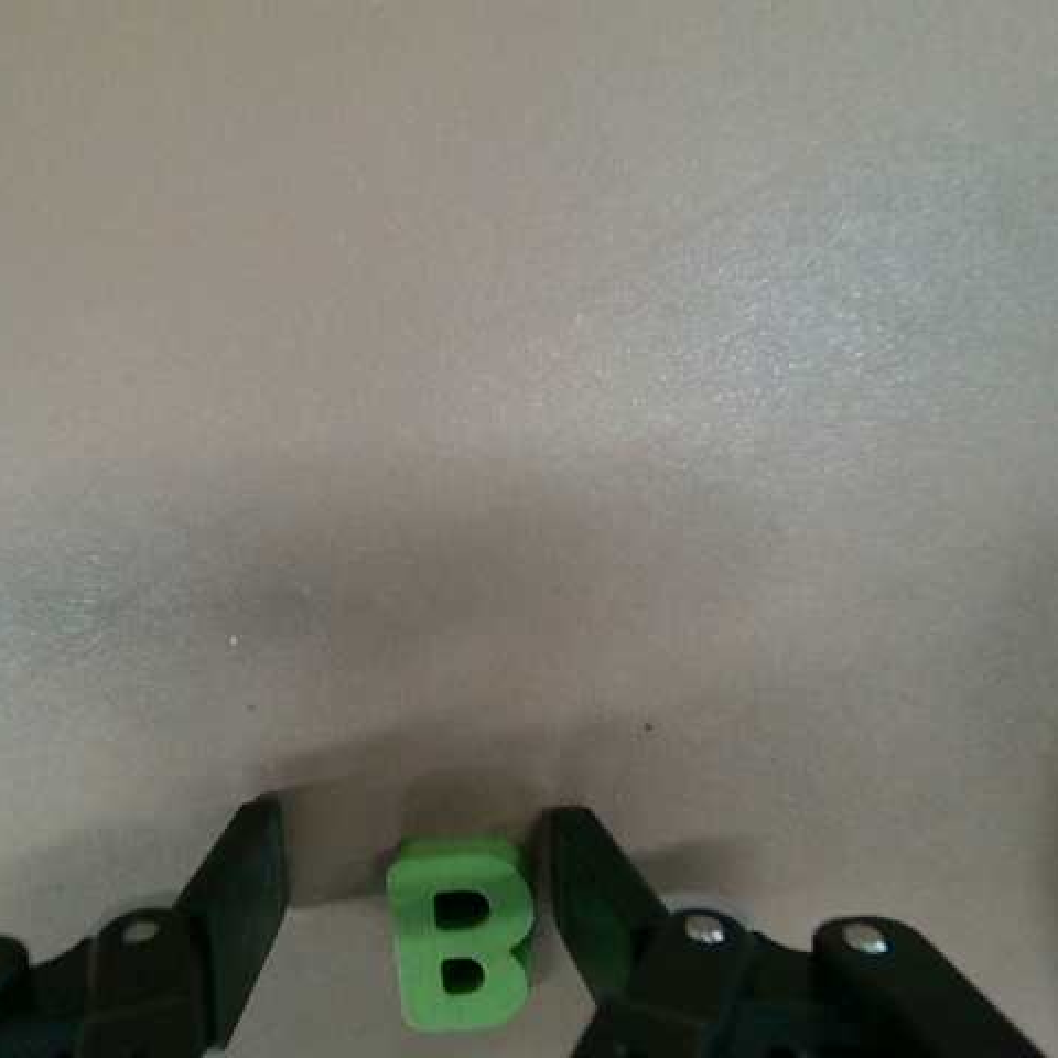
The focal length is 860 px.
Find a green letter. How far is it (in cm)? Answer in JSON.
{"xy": [459, 893], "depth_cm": 15.0}
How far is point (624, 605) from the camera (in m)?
0.147
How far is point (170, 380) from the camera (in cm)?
15.0
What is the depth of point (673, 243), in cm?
14.3
